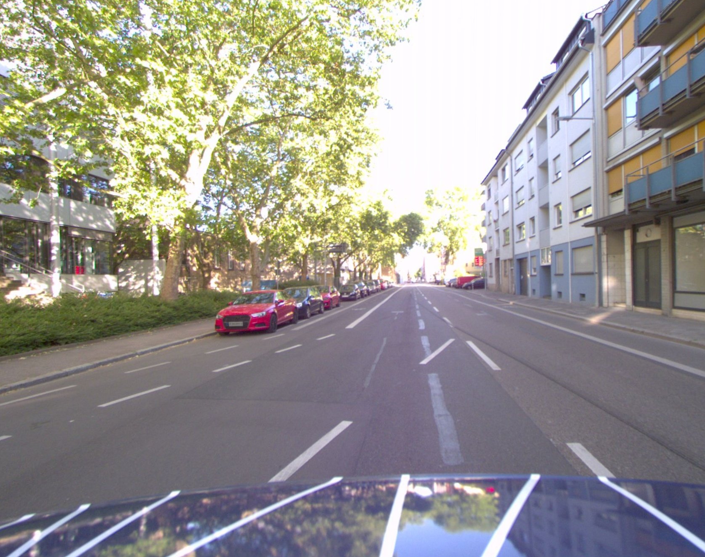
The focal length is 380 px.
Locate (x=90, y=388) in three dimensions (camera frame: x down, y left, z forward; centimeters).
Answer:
(196, 452, 756)

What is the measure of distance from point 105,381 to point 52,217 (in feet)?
75.0

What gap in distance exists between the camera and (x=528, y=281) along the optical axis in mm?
28265

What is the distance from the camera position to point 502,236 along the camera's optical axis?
35.2 metres

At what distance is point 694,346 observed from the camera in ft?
25.3

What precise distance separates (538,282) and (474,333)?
16233 millimetres

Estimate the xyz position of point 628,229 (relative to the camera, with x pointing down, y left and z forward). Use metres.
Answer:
(-1.94, -11.04, 13.80)

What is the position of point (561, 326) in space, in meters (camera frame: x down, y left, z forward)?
(1.65, -7.28, 12.29)

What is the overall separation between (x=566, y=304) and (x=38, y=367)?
68.0ft

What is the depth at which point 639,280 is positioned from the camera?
13.3 metres

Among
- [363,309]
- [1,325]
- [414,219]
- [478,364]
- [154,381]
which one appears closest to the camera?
[478,364]

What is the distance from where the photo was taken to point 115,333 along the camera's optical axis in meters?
12.3

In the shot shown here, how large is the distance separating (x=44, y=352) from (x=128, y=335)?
256cm

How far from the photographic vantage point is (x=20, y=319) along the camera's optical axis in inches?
407

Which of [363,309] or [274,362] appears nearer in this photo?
[274,362]

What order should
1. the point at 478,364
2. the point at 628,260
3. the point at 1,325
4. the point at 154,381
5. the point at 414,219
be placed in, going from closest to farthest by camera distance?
the point at 478,364 → the point at 154,381 → the point at 1,325 → the point at 628,260 → the point at 414,219

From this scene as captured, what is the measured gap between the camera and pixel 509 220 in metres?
32.2

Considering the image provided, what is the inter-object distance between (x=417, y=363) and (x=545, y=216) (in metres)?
21.4

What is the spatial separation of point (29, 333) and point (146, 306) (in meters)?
4.96

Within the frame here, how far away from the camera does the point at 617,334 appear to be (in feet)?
33.6

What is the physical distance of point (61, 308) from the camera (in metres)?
13.0

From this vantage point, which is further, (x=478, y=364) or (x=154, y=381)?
(x=154, y=381)

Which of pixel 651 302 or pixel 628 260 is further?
pixel 628 260
